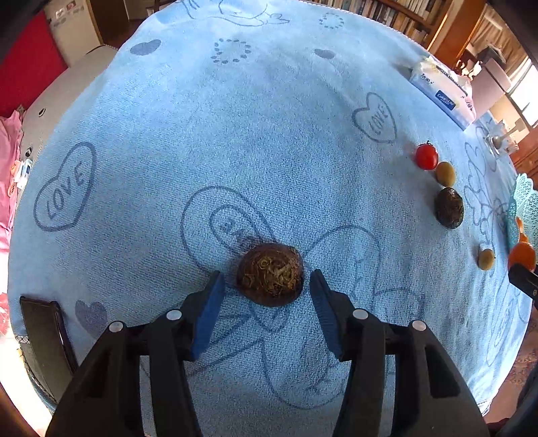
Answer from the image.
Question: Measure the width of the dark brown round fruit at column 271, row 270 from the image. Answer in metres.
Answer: Somewhere near 0.038 metres.

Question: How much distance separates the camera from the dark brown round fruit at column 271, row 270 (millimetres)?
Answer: Looks like 109 millimetres.

